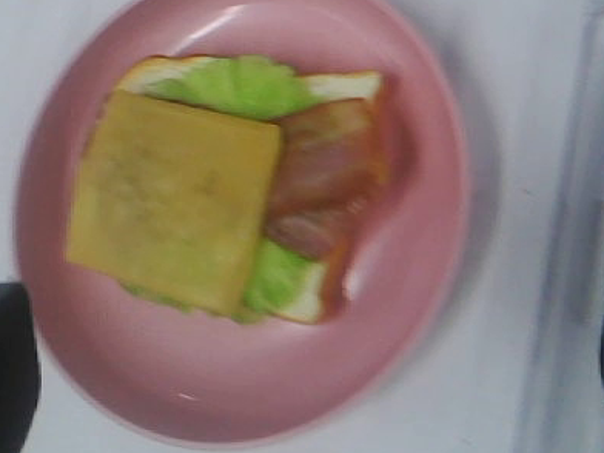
Sideways move to line up with the plate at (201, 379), please.
A: right by 41 mm
B: left by 41 mm
B
The plate — how far ahead of the fingertips along the approach axis?
A: 85 mm
B: 43 mm
C: 329 mm
D: 167 mm
D
In the tool frame, what's the up-or-down component of the offset to the plate from the tool axis?
A: up by 146 mm
B: down by 146 mm
B
